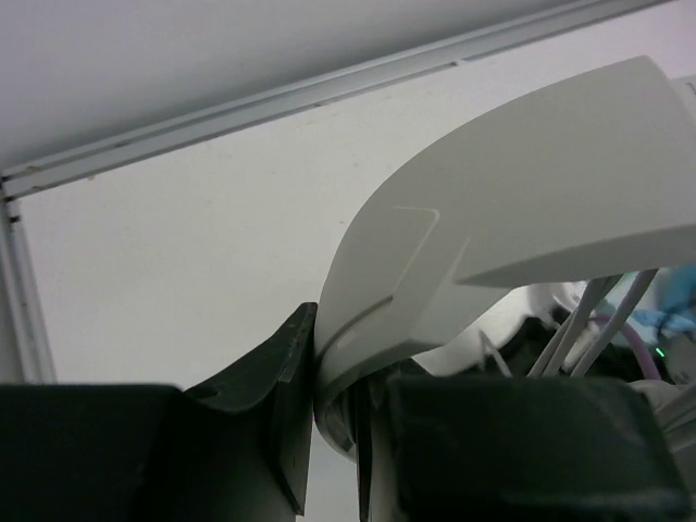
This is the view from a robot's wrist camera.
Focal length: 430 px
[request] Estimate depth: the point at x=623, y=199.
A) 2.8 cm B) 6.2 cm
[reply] B) 6.2 cm
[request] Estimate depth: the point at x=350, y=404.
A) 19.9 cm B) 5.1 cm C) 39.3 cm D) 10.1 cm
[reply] D) 10.1 cm
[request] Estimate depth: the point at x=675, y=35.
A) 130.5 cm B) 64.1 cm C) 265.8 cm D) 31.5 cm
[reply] B) 64.1 cm
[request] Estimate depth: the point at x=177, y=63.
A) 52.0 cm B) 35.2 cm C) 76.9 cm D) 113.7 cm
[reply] A) 52.0 cm
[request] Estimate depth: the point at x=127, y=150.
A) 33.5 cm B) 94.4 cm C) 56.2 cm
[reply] C) 56.2 cm
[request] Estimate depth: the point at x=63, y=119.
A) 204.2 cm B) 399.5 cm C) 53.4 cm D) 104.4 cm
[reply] C) 53.4 cm
